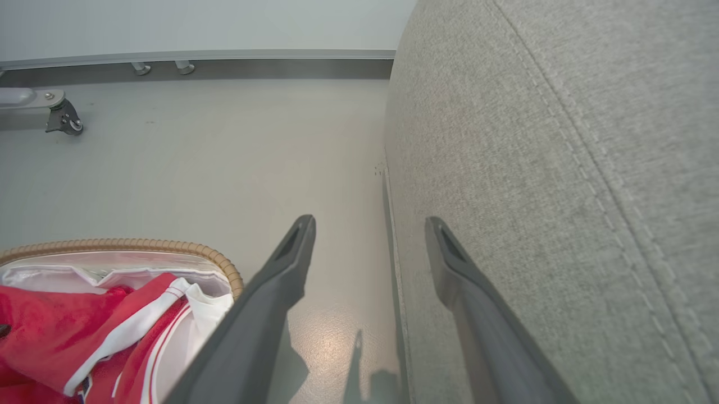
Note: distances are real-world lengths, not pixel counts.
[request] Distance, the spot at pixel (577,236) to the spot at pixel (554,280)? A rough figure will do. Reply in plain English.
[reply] The real-world distance between the spot at pixel (577,236) and the spot at pixel (554,280) is approximately 2 cm.
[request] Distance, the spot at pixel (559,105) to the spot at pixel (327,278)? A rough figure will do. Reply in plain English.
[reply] The real-world distance between the spot at pixel (559,105) and the spot at pixel (327,278) is approximately 34 cm.
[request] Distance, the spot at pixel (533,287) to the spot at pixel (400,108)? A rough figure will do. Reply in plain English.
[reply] The real-world distance between the spot at pixel (533,287) and the spot at pixel (400,108) is approximately 20 cm.
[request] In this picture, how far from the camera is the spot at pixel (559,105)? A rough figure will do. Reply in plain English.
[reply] The spot at pixel (559,105) is at a depth of 12 cm.
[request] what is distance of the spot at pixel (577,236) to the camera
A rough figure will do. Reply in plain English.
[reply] Relative to the camera, the spot at pixel (577,236) sits at a depth of 10 cm.
